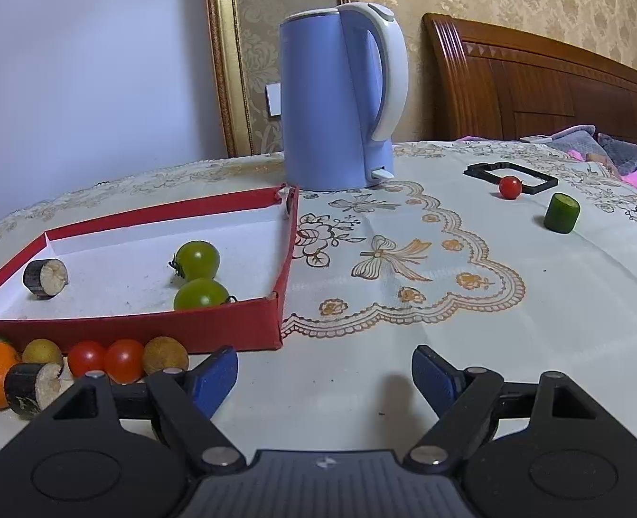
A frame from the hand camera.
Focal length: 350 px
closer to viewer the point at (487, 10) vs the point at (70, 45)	the point at (70, 45)
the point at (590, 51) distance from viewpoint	1.05 m
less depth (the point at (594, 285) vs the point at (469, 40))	the point at (594, 285)
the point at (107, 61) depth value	0.79 m
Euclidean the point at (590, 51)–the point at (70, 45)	2.03 m
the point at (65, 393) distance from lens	0.07 m
